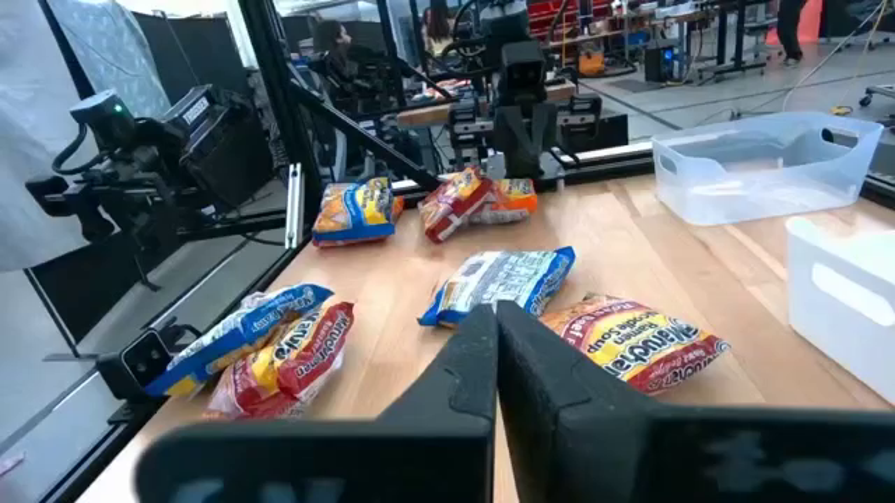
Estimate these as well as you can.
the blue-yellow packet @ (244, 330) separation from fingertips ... 32 cm
